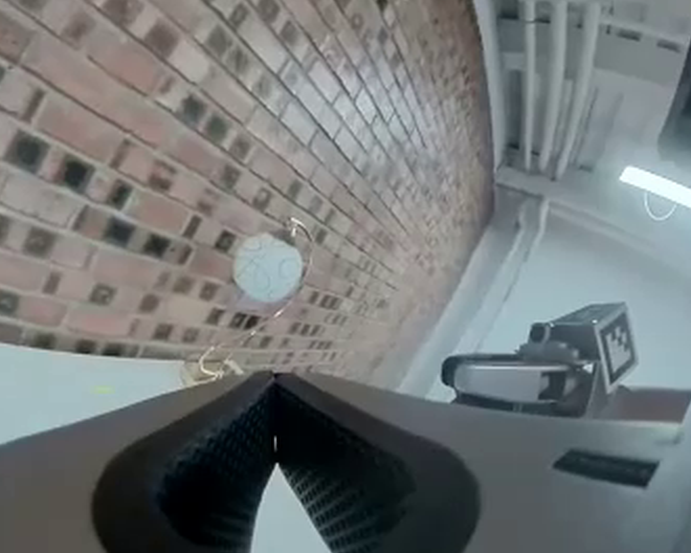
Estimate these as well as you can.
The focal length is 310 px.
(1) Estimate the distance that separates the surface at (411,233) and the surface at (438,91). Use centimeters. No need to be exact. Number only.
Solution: 66
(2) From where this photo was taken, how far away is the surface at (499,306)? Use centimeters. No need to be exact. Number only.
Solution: 315
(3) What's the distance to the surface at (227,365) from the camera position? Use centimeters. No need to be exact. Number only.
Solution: 75
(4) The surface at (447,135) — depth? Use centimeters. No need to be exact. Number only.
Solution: 139
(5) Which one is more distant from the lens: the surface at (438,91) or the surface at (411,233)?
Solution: surface at (411,233)
